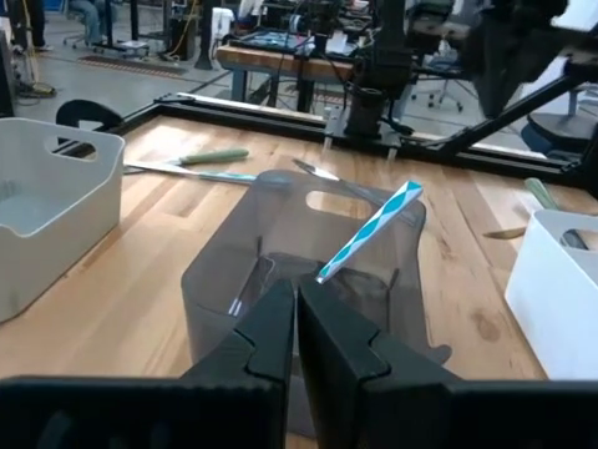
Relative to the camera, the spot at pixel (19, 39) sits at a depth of 3.494 m.
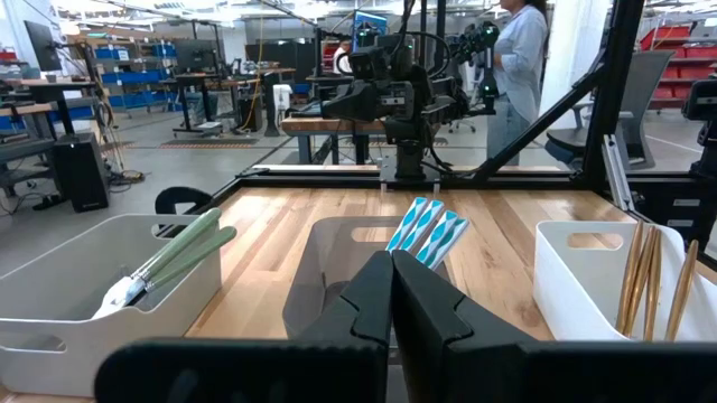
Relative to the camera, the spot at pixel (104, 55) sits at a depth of 4.530 m.
